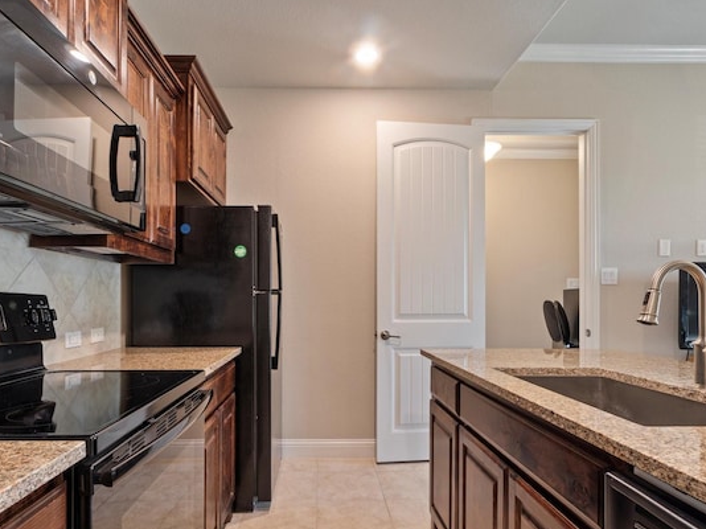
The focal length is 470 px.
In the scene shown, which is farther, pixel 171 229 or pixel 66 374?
pixel 171 229

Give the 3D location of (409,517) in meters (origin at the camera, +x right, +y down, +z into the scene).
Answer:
(0.28, 1.27, 2.31)

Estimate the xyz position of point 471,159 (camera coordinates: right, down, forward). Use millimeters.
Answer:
(793, -705, 3239)

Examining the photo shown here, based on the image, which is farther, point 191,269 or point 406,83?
point 406,83

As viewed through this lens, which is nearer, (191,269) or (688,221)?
(191,269)

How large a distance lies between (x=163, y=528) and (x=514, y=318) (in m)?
4.50

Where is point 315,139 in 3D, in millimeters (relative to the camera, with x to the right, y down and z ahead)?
(-266, -864, 3281)

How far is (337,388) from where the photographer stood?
10.5 ft

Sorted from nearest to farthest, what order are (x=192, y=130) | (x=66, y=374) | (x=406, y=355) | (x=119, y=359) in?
(x=66, y=374)
(x=119, y=359)
(x=192, y=130)
(x=406, y=355)

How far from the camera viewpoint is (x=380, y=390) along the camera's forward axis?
308cm

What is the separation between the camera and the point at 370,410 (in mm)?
3211

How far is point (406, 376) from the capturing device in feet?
10.2

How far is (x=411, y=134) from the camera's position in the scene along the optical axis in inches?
126

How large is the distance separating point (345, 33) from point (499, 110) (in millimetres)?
1320

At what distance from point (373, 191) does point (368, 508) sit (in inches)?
78.5

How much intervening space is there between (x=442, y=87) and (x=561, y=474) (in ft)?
9.42

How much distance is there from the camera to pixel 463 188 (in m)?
3.22

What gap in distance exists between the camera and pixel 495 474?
1353 mm

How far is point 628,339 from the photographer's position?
330 centimetres

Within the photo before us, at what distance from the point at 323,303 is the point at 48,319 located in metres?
1.85

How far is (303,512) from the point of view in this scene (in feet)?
7.66

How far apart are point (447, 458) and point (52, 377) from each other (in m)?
1.44

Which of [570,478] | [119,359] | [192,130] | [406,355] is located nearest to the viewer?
[570,478]
